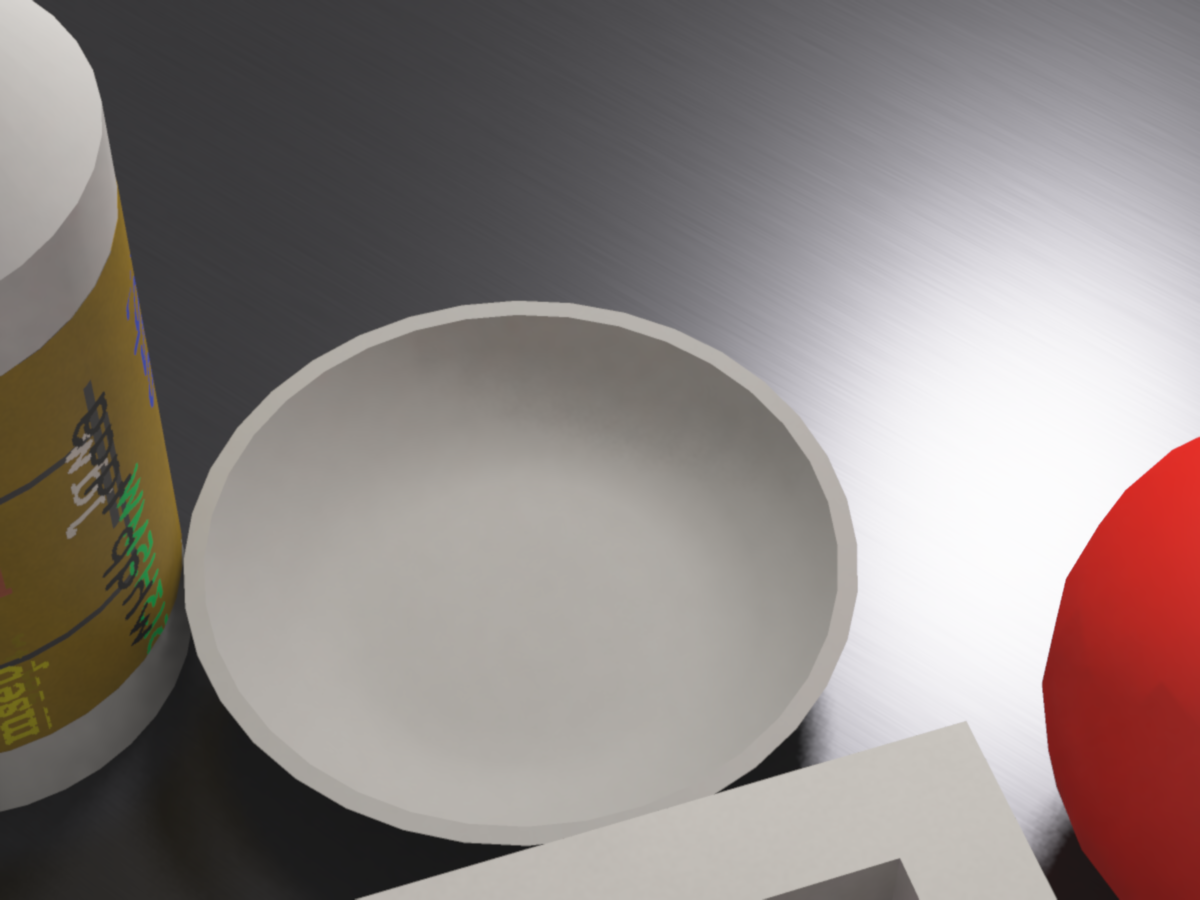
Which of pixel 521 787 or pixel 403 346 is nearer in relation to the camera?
pixel 521 787

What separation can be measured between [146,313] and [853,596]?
0.137m

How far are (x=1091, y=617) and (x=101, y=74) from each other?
0.229 m

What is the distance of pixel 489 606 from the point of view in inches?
16.84

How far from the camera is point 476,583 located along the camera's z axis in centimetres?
43.0

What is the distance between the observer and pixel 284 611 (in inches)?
16.59

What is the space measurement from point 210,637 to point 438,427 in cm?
5.9

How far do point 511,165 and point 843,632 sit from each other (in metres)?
0.127

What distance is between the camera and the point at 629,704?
417 mm

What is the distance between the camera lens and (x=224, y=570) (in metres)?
0.416

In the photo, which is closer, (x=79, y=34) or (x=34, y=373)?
(x=34, y=373)

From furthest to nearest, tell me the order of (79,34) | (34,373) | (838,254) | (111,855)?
(79,34) → (838,254) → (111,855) → (34,373)

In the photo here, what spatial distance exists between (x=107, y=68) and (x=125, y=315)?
152mm

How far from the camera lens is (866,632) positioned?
16.93 inches

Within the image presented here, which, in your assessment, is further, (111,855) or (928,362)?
(928,362)

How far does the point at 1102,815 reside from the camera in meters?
0.363

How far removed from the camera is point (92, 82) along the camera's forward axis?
0.352 m

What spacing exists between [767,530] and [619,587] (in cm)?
2.5

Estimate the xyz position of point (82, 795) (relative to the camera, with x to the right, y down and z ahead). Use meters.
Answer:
(-0.077, 0.051, 0.411)

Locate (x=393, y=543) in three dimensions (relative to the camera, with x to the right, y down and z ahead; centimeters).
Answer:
(-3.2, 1.5, 43.5)

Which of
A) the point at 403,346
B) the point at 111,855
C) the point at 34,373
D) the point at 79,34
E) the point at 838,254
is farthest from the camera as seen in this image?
the point at 79,34

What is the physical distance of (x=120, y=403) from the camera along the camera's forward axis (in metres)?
0.371

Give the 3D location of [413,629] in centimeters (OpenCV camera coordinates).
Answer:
(-2.9, 2.7, 42.5)
